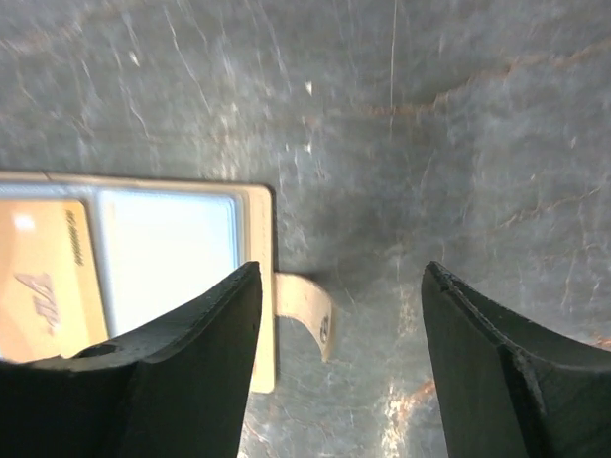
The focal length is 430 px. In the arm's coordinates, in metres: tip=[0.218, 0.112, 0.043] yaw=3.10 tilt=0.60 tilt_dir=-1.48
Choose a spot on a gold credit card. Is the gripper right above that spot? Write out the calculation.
Gold credit card: at (28, 235)
Going straight down, the gripper lands at: (350, 234)
Offset right in the image ≈ -0.153 m
Offset up in the image ≈ -0.005 m
Image right, in the arm's axes = (cos(yaw), sin(yaw)) = (cos(3.10), sin(3.10)) = (-0.999, 0.042)
Image up, in the arm's axes = (-sin(yaw), cos(yaw)) = (-0.042, -0.999)
Move = offset right × image right + offset up × image up = -0.153 × (-0.999, 0.042) + (-0.005) × (-0.042, -0.999) = (0.153, -0.001) m
New position = tip + move = (0.218, 0.112) + (0.153, -0.001) = (0.371, 0.111) m
Distance to move = √(0.153² + (-0.001)²) = 0.153 m
Lined up (within 0.02 m)? 0.153 ≥ 0.02, so no
